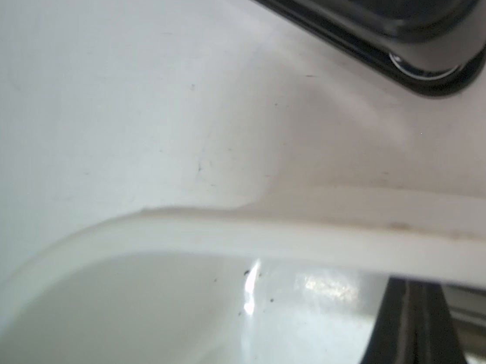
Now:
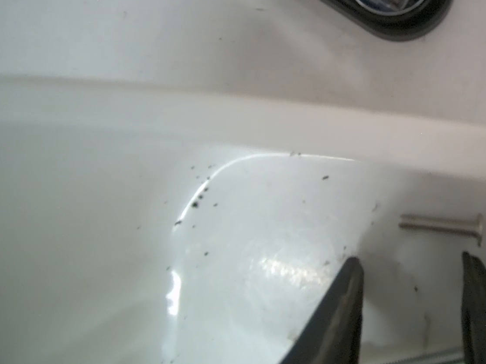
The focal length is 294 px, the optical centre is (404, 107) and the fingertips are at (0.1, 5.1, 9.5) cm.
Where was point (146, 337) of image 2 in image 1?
out of view
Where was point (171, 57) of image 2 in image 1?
[234, 124]
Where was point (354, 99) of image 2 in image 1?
[399, 153]
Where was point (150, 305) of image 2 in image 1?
[228, 343]
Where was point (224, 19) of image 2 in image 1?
[278, 87]
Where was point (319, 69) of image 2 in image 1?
[365, 127]
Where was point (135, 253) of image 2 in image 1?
[213, 302]
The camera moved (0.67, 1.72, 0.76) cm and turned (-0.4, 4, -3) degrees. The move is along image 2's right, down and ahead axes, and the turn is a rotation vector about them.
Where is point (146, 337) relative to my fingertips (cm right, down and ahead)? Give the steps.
Match in image 1: out of view, so can't triangulate
Depth by eye: about 9.5 cm
Right of the camera: about -8.3 cm
Down from the camera: about 7.0 cm
From the fingertips = (right, down, depth) - fingertips = (-8.3, 7.0, 9.5) - (0.1, 5.1, 9.5) = (-8.4, 1.9, 0.0) cm
Between the fingers? no
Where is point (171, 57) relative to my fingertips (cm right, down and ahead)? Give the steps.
Match in image 1: (234, 124)
Lens distortion: small, but non-square pixels can throw off triangulation
Depth by eye: about 10.1 cm
Right of the camera = (x - centre x) * depth / focal length = (171 - 404) * 10.1 / 294 = -8.0 cm
Down from the camera = (y - centre y) * depth / focal length = (57 - 107) * 10.1 / 294 = -1.7 cm
From the fingertips = (right, down, depth) - fingertips = (-8.0, -1.7, 10.1) - (0.1, 5.1, 9.5) = (-8.1, -6.8, 0.6) cm
Between the fingers? no
